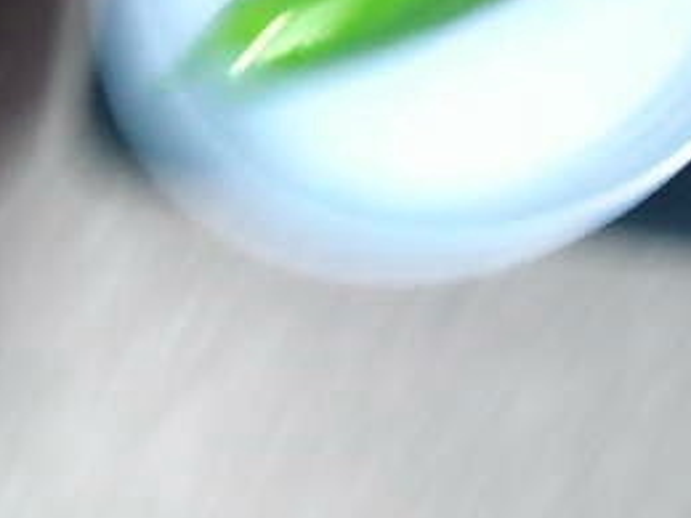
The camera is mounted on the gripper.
Which is nearer to us in this shot, the surface at (134, 192) or the surface at (601, 150)?
the surface at (601, 150)

Say the depth of the surface at (556, 62). [inches]
13.7 in

the depth at the surface at (277, 163) (inches)?
14.5 in

What depth would a depth sensor at the camera report for the surface at (567, 147) (inches)?
13.4 in

Give the depth of the surface at (402, 484) relative to the camera. [inches]
13.5 in

If I drew a straight line from the surface at (601, 150) to the surface at (588, 264), how long would it be (inches)?
1.2 in

If you stretched a string from the surface at (277, 163) straight to the surface at (567, 147), how long would it be (inches)?
3.4 in

What's the depth of the surface at (588, 264) in this frame (inches)?
13.3 in

